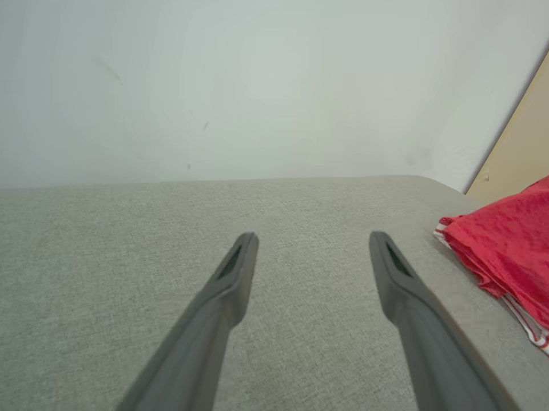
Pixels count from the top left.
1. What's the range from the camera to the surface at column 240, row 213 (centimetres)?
~28.7 centimeters
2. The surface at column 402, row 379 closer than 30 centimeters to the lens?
Yep
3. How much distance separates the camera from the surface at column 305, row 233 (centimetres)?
~27.1 centimeters
